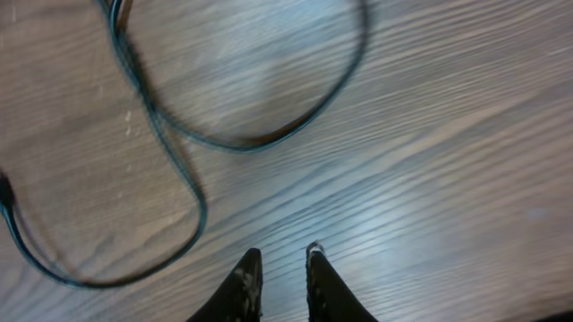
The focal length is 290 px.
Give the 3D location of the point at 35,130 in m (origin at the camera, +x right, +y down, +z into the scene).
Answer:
(-0.181, -0.022, 0.207)

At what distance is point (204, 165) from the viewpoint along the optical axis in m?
0.214

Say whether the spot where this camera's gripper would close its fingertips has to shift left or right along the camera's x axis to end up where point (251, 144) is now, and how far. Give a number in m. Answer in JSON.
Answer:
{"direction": "left", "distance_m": 0.025}

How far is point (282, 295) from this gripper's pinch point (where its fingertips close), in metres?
0.176

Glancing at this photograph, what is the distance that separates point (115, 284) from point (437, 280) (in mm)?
277

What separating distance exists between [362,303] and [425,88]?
7.30 inches

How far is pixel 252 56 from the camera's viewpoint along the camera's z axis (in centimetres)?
19.1

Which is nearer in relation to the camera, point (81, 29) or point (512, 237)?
point (81, 29)

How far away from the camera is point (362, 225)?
23.0cm

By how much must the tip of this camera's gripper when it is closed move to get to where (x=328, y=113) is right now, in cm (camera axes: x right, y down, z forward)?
(2.9, -6.7, 10.7)

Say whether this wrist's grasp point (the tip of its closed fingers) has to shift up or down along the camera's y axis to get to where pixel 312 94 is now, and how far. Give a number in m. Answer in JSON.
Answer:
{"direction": "up", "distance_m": 0.079}

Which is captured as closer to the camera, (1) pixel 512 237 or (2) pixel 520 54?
(2) pixel 520 54

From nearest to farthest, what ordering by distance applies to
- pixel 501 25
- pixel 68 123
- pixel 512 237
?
pixel 501 25 → pixel 68 123 → pixel 512 237

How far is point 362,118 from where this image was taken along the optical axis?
0.203 m

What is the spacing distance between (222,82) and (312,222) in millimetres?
124

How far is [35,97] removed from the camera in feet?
0.655

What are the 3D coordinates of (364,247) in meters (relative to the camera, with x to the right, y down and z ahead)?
(0.063, 0.070, 0.236)

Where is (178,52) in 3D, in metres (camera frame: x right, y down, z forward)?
(-0.072, -0.072, 0.190)

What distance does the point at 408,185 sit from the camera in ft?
0.717

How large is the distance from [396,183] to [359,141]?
0.145 feet

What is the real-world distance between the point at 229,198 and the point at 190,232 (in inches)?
1.77

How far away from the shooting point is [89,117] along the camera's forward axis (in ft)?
0.668

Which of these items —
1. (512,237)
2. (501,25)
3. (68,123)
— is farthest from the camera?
(512,237)

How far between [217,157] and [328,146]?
8.1cm

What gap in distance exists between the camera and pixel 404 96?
0.198 m

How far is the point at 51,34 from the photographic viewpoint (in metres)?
0.187
